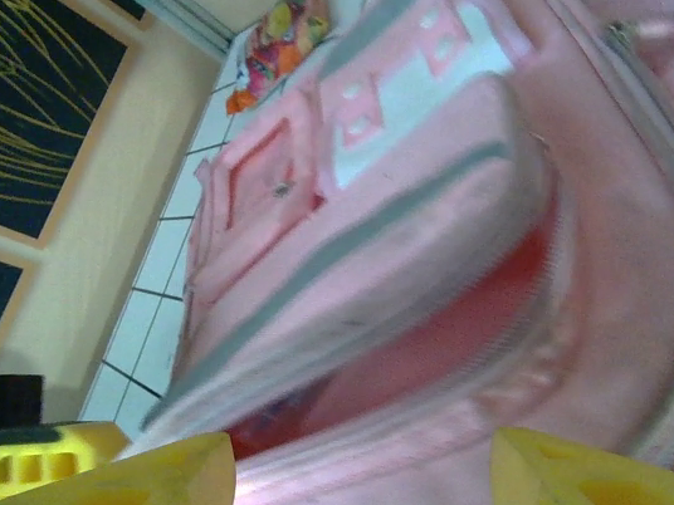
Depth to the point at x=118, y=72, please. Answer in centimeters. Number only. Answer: 73.5
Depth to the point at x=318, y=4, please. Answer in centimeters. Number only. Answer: 54.6
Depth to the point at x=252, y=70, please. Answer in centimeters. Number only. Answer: 56.4
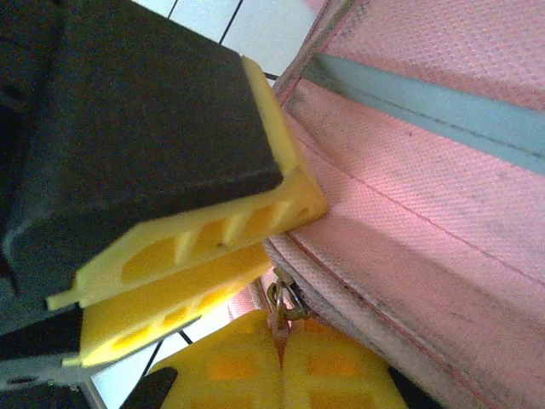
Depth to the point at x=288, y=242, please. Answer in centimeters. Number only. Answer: 8.7
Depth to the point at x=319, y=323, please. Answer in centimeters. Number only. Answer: 8.3
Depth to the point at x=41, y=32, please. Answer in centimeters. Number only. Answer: 5.4
